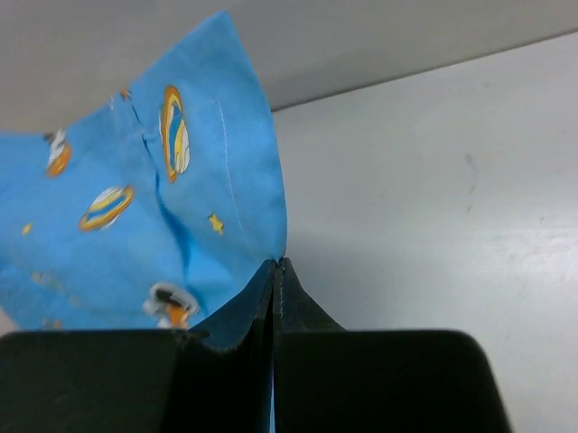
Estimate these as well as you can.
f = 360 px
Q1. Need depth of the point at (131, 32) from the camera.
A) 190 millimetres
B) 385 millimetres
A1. B

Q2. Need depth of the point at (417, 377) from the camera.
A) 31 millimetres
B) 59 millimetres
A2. A

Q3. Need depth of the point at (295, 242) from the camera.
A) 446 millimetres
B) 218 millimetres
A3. A

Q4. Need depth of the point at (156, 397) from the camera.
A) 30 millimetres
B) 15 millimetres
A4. A

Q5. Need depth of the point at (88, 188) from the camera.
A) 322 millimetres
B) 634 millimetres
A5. A

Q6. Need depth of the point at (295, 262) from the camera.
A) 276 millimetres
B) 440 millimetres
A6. B

